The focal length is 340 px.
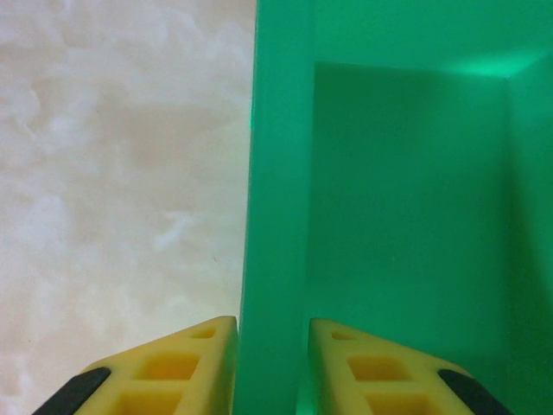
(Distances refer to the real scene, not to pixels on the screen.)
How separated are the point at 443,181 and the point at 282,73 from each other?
0.316 feet

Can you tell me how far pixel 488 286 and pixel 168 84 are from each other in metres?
0.153

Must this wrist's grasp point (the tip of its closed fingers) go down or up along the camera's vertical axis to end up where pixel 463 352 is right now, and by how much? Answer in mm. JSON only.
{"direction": "down", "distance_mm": 23}

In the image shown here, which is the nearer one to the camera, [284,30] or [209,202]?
[284,30]

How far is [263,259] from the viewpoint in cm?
6.8

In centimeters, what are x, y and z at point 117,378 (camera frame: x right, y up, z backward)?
(-2.7, -3.0, -6.0)

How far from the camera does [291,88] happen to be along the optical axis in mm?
72

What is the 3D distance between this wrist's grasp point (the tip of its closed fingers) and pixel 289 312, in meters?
0.030

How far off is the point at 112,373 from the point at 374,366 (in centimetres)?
5.2

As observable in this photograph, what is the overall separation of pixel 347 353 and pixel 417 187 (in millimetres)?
89

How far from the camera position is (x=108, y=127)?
134mm

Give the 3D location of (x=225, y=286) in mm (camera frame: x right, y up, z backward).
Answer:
(-18, -30, -134)

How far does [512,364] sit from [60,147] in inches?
7.78

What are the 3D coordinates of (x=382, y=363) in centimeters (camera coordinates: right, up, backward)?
(2.3, -3.2, -7.1)

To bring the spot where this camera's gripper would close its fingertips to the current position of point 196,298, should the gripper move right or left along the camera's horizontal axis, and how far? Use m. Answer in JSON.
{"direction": "left", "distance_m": 0.030}

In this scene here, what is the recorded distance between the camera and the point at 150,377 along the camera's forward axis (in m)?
0.068

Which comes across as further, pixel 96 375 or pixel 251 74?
pixel 251 74

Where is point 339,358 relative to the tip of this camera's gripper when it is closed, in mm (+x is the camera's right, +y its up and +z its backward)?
(13, 4, 25)

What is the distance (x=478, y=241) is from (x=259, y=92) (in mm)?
115

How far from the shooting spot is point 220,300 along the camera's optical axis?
133 millimetres

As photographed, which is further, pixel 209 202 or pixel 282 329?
pixel 209 202

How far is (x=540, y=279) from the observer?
124 millimetres

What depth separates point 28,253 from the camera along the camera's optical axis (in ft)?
0.422

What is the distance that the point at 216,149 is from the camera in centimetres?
13.7

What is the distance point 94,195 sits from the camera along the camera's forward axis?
132mm
